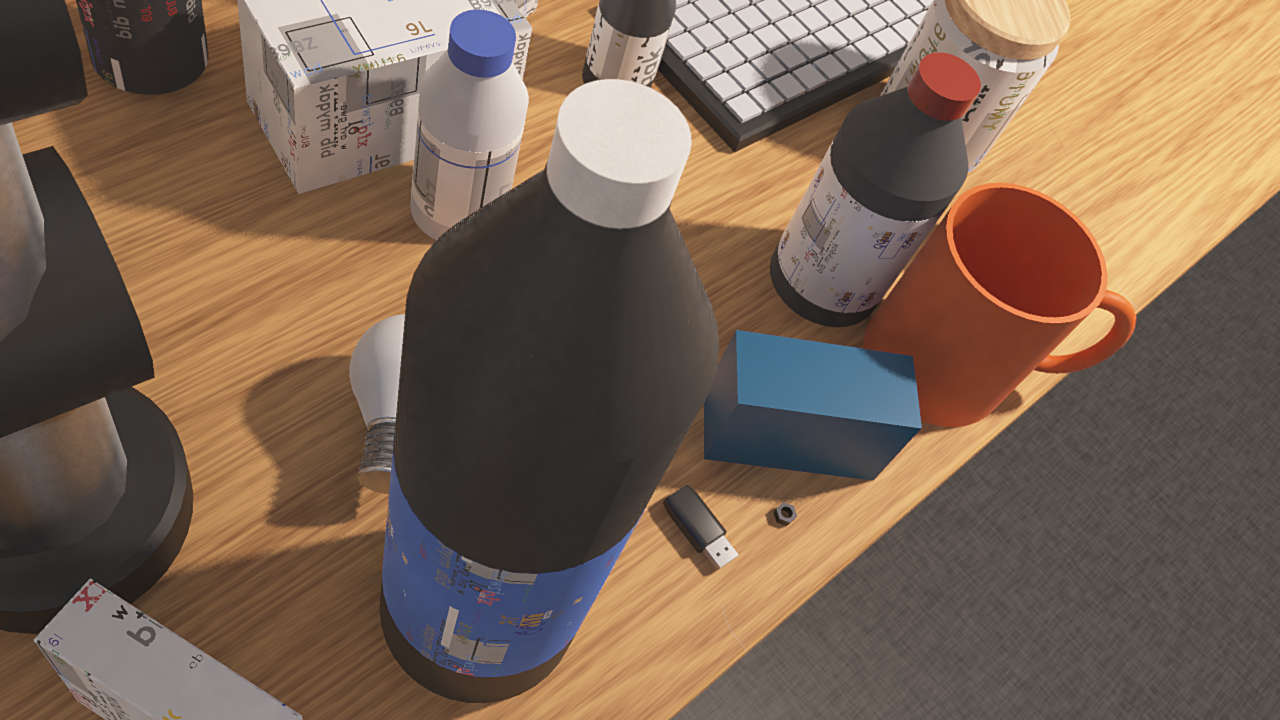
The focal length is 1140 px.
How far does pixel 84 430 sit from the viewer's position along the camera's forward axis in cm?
40.3

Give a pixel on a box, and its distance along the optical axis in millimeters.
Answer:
[348,77], 548 millimeters

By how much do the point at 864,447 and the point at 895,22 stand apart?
345mm

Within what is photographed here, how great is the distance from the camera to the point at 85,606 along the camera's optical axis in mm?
393

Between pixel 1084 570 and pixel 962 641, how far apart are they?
0.250 metres

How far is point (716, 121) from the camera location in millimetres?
684

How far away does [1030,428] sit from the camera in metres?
1.815

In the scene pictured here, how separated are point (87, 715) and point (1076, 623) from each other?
4.892 ft

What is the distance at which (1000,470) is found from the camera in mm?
1759

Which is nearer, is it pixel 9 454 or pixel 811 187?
pixel 9 454

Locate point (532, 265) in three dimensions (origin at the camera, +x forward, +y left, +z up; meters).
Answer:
(0.268, 0.025, 0.022)

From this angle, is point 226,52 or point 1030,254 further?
point 226,52

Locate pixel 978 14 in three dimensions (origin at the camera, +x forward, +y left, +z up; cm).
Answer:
(62.0, -18.5, 18.9)

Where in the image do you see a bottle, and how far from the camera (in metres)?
(876, 195), 0.544 metres

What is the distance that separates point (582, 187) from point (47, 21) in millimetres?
114

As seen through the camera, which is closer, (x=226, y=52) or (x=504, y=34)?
(x=504, y=34)

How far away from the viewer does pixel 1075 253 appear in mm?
575

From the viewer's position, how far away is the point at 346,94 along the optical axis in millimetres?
557

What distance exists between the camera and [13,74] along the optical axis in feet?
0.776
